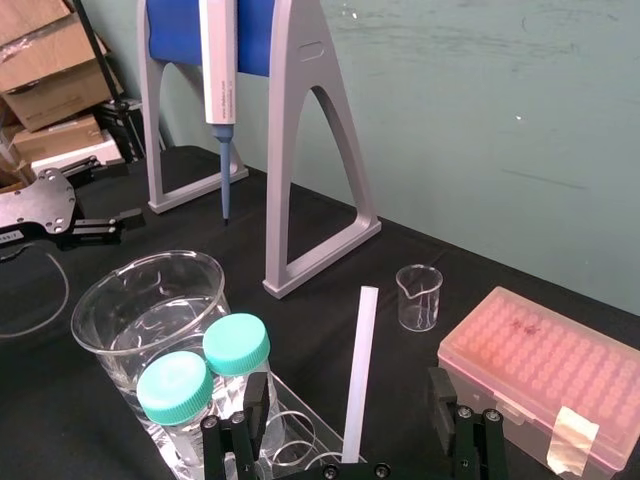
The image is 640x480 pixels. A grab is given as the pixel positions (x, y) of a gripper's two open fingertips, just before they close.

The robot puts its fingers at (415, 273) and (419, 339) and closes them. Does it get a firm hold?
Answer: Yes

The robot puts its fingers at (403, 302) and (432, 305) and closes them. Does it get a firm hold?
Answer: No

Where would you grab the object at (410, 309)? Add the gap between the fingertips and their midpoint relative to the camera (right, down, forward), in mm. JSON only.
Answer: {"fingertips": [[384, 301], [452, 306]], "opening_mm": 60, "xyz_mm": [84, 52, 353]}

